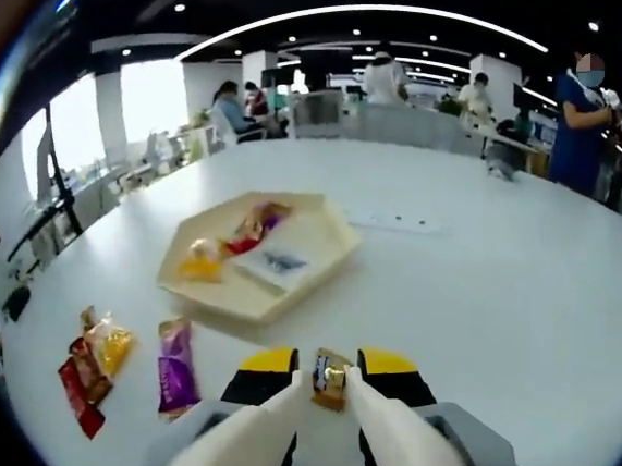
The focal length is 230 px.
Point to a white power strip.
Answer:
(397, 221)

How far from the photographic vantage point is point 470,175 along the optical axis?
0.472 metres

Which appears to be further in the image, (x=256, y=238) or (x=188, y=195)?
(x=188, y=195)

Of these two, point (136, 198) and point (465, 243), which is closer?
point (465, 243)

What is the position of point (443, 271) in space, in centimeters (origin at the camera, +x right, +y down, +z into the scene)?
(13.6, 3.9, 20.7)

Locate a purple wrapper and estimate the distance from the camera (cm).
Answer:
[175, 352], 13.3 cm

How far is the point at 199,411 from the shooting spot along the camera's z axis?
0.049 m

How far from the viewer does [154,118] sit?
3.625 meters

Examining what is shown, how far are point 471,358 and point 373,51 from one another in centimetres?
683.0

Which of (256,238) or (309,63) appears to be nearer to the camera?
(256,238)

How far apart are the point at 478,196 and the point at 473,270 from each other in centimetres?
25.1

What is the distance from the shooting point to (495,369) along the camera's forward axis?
0.354 ft

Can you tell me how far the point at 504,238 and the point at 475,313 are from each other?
169 mm

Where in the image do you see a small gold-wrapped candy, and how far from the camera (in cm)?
(328, 370), 11.1 cm

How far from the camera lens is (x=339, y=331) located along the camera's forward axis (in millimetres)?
164

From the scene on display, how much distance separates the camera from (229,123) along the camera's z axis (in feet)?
6.333

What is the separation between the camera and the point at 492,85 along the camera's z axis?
2.936 meters

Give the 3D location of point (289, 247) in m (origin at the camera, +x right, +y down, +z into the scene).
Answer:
(-0.023, 0.016, 0.244)

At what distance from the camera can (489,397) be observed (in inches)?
3.60

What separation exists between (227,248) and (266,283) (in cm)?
6.8

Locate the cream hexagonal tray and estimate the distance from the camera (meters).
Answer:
(239,299), 0.188 meters
